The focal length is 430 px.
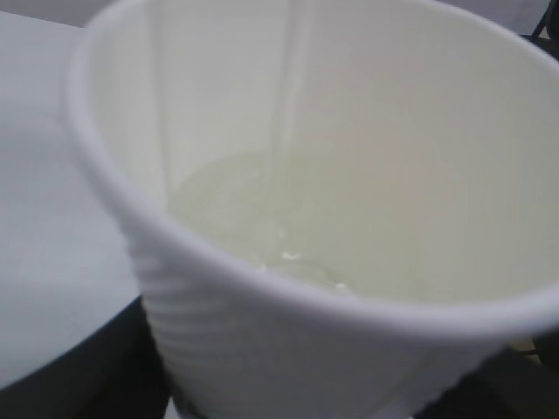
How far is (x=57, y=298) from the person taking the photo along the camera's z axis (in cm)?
24.0

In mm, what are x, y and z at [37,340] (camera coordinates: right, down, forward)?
(-123, 74, 220)

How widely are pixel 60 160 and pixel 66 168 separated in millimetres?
11

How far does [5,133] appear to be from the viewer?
321mm

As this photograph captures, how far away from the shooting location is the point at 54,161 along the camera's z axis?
0.32 m

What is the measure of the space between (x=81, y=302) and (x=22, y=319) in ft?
0.10

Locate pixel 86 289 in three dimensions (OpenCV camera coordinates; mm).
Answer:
(-111, 54, 250)

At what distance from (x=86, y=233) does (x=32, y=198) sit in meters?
0.04

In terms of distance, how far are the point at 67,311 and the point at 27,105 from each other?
0.20 metres

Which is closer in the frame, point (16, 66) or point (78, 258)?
point (78, 258)

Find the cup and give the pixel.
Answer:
[288,332]

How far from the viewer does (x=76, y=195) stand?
0.983ft

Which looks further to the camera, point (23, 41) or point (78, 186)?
point (23, 41)

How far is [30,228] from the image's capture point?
0.877ft

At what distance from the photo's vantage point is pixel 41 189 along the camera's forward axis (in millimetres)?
293

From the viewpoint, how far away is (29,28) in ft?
1.47

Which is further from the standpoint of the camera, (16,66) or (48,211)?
(16,66)

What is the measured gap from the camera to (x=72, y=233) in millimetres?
274
